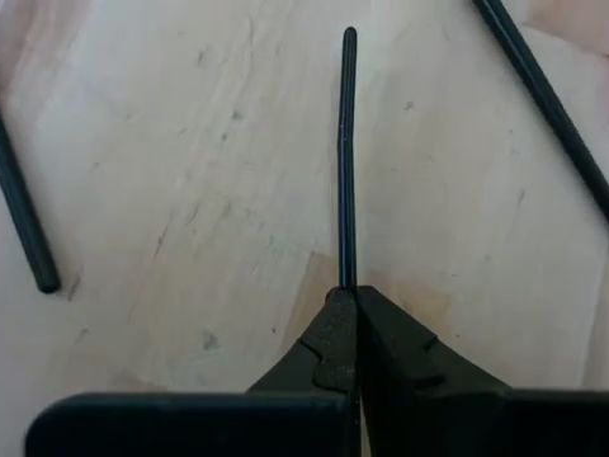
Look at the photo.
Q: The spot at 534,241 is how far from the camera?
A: 11.7cm
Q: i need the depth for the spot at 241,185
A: 11.4cm
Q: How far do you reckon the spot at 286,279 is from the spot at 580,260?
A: 8.6cm
